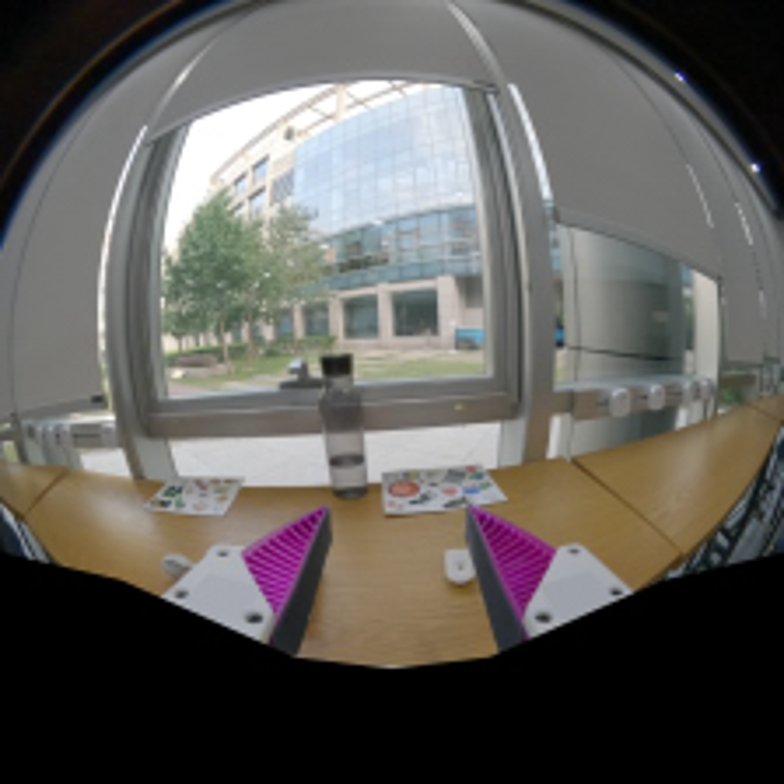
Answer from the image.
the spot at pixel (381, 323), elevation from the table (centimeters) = 30
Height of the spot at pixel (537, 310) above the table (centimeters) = 32
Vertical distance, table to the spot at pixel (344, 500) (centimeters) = 0
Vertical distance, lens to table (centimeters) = 30
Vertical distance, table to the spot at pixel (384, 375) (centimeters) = 19
